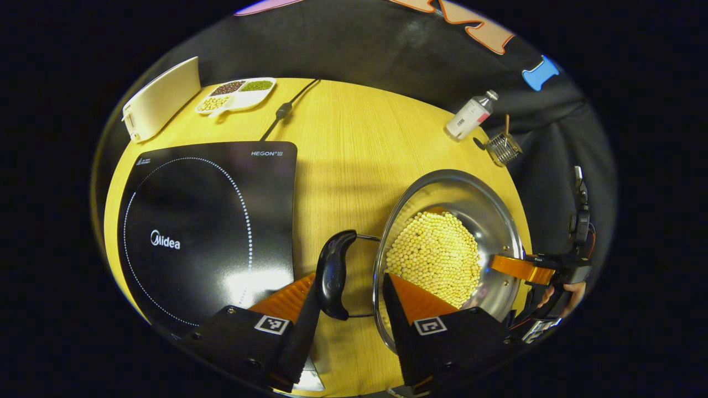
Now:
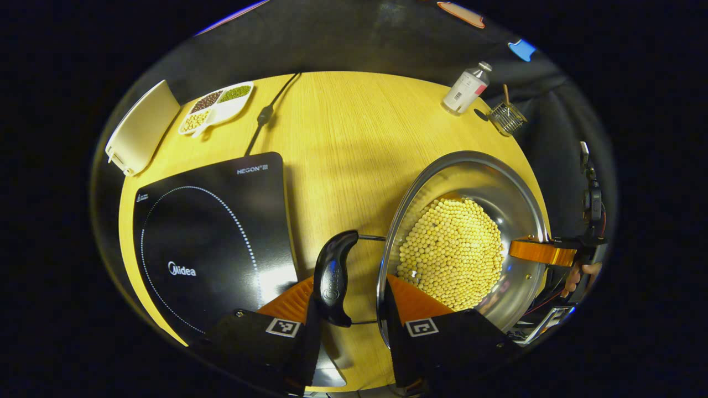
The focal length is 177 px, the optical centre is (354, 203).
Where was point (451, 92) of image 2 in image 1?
[455, 118]
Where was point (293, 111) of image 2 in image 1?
[308, 112]
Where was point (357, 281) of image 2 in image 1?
[348, 280]
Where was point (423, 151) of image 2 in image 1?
[422, 169]
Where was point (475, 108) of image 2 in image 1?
[474, 136]
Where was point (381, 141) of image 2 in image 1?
[385, 154]
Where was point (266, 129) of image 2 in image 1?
[282, 124]
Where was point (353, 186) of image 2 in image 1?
[355, 192]
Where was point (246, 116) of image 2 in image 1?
[263, 109]
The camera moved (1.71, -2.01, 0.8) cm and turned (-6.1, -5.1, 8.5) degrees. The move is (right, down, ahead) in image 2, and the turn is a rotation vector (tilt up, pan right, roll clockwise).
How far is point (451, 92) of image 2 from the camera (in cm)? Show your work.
Same point in image 1: (455, 118)
Lens distortion: too large to triangulate
Estimated depth ≈ 26.3 cm
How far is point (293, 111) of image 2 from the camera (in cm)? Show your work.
Same point in image 1: (308, 112)
Lens distortion: too large to triangulate
Estimated depth ≈ 24.1 cm
